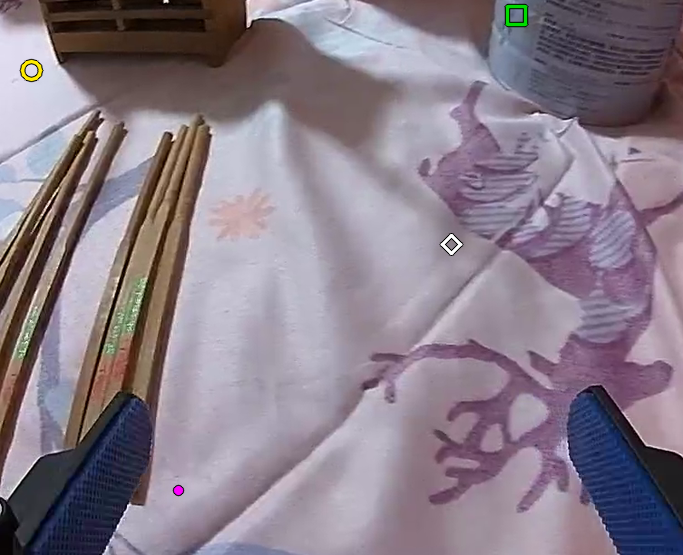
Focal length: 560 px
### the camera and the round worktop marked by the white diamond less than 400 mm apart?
yes

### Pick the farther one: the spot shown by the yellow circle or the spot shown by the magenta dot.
the spot shown by the yellow circle

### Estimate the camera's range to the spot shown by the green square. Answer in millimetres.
298 mm

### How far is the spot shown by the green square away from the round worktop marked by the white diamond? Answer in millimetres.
160 mm

